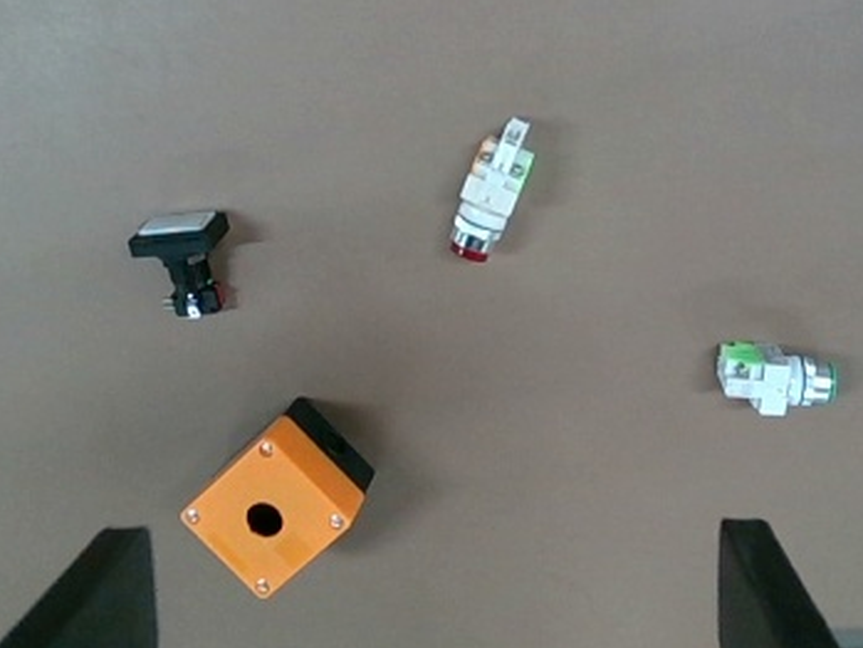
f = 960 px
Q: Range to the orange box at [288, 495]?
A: 54.9 cm.
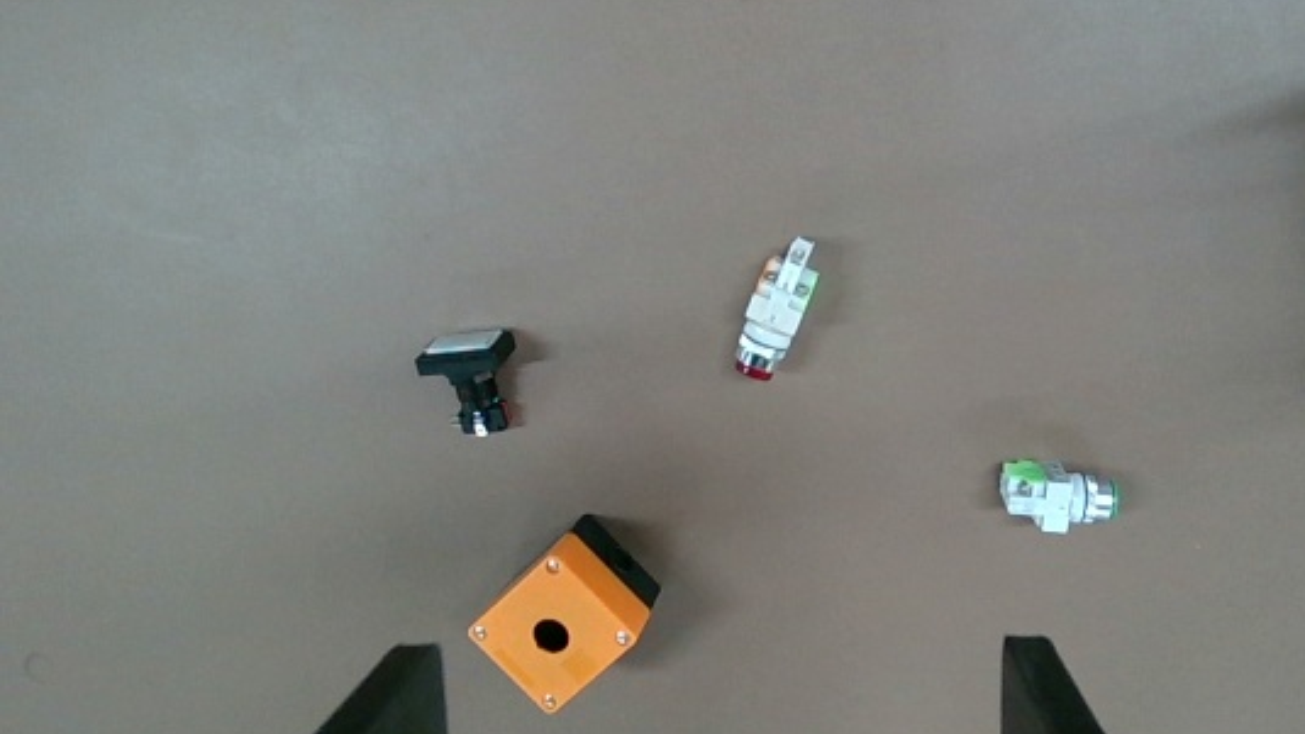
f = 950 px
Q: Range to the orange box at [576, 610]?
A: 54.5 cm.
